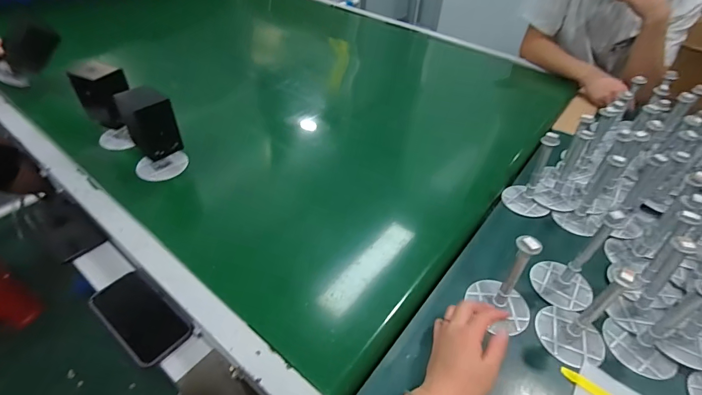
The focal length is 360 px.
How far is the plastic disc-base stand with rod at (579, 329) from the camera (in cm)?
47.7
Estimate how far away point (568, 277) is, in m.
0.50
